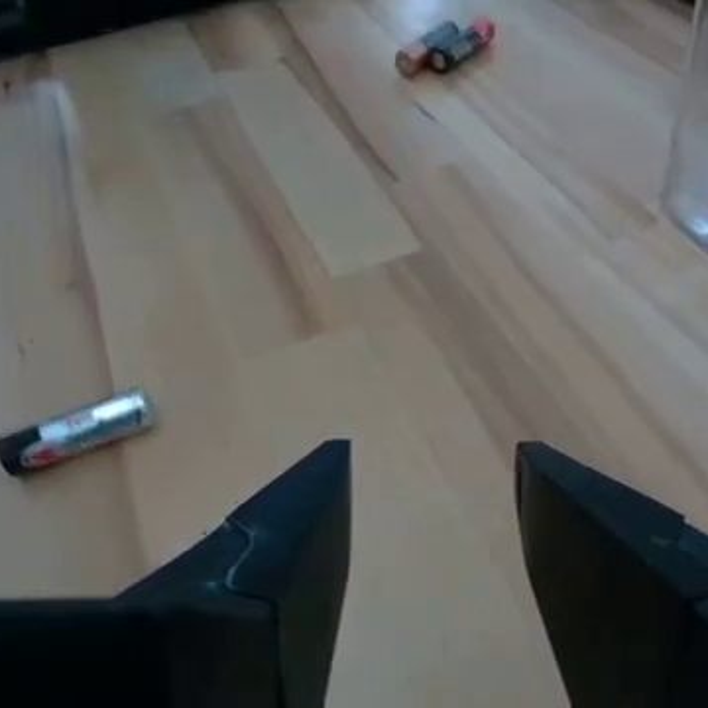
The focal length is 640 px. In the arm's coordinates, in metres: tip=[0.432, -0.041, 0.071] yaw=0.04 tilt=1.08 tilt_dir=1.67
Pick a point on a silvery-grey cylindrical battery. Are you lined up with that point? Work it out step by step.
Silvery-grey cylindrical battery: pixel (77, 433)
Spot straight below the gripper: (438, 626)
Error right in the picture ≈ -0.112 m
Error up in the picture ≈ 0.060 m
Picture right, in the arm's axes = (cos(yaw), sin(yaw)) = (cos(0.04), sin(0.04)) = (0.999, 0.040)
Picture up, in the arm's axes = (-sin(yaw), cos(yaw)) = (-0.040, 0.999)
Move = error right × picture right + error up × picture up = -0.112 × (0.999, 0.040) + 0.060 × (-0.040, 0.999) = (-0.114, 0.055) m
Goal = tip + move = (0.432, -0.041) + (-0.114, 0.055) = (0.318, 0.014) m
Length of the move = √((-0.114)² + 0.055²) = 0.127 m
Lined up (within 0.02 m)? 0.127 ≥ 0.02, so no
